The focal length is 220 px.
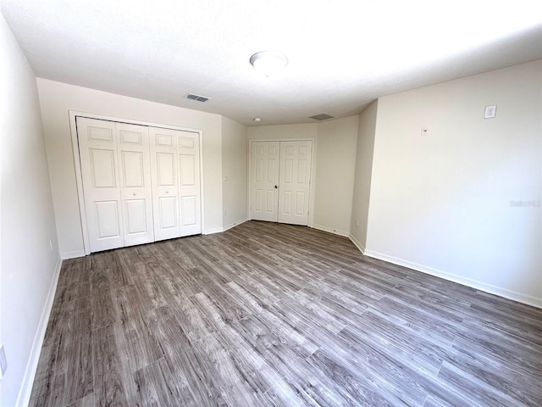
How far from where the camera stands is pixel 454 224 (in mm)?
2699

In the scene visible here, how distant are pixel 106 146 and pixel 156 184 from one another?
2.89 feet

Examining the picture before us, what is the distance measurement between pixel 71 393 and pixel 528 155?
13.8ft

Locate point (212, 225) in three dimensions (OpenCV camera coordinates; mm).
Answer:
(-1228, 450, 4562)

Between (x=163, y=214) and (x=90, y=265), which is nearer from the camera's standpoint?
(x=90, y=265)

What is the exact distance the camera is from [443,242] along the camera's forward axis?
280cm

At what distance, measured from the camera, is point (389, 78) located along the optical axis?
8.32 feet

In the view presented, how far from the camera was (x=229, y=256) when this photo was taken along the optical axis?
3391 mm

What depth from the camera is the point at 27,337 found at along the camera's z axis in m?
1.44

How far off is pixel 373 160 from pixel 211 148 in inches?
116

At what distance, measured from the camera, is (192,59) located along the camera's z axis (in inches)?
84.9

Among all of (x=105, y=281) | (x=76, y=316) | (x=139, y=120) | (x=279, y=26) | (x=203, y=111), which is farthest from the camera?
(x=203, y=111)

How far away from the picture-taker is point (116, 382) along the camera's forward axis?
4.51 ft

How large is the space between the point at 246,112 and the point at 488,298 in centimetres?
431

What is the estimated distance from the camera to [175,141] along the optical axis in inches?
154

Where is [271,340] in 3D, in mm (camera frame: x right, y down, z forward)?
(3, 1102, 1762)

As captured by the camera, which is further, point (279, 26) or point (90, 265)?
point (90, 265)

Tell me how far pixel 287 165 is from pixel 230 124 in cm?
162

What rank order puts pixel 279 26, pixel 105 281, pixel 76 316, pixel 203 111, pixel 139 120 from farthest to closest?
pixel 203 111 → pixel 139 120 → pixel 105 281 → pixel 76 316 → pixel 279 26

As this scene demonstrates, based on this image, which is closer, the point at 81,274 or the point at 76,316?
the point at 76,316

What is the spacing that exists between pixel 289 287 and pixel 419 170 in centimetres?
230

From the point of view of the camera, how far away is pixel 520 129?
7.30 ft

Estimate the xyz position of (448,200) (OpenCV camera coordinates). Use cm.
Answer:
(221, -4, 272)
